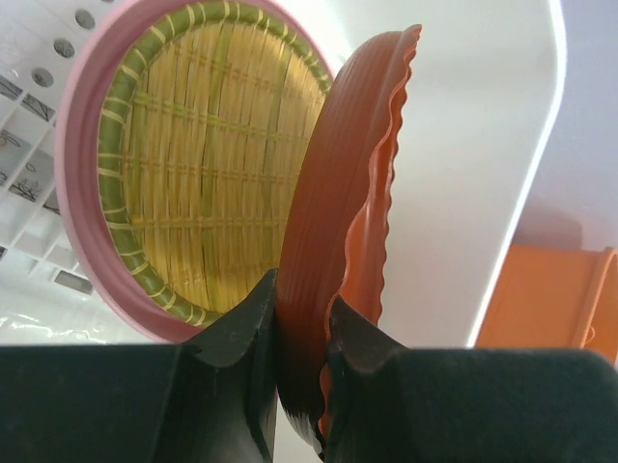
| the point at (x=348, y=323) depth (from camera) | 93 mm |
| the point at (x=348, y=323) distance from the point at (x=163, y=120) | 134 mm |
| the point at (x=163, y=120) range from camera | 174 mm |
